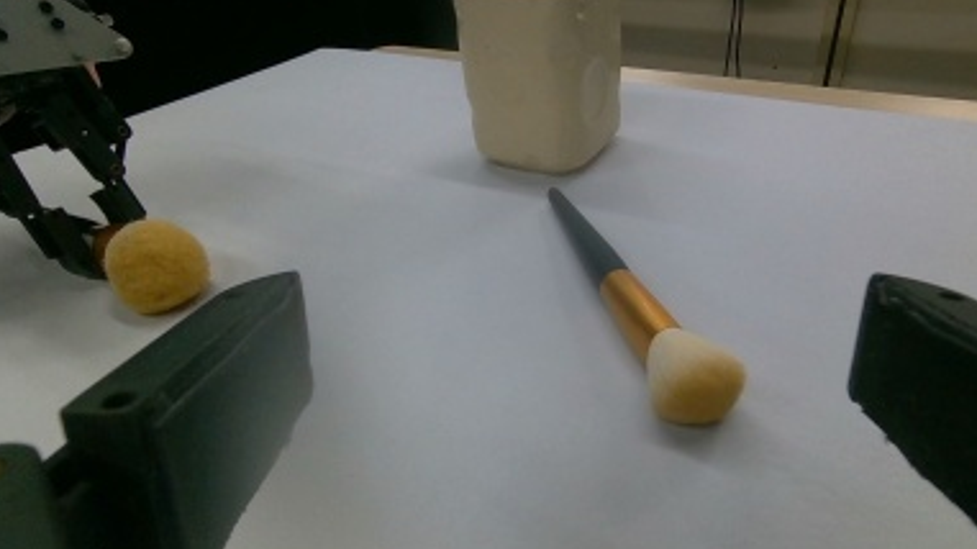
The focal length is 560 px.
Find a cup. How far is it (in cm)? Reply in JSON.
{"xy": [537, 14], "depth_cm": 29.2}
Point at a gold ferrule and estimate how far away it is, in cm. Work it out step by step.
Pixel: (642, 319)
Endpoints: (619, 321), (651, 295)
Span in pixels = √((651 − 619)² + (321 − 295)²) = 41 px
Actual span ≈ 1.6 cm
Distance = focal length × actual span / span in pixels = 560 × 1.6 / 41 = 21.9 cm
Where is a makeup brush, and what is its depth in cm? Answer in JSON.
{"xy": [696, 375], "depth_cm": 17.8}
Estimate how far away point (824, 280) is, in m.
0.25
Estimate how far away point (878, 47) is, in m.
1.28
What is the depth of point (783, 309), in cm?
23.5
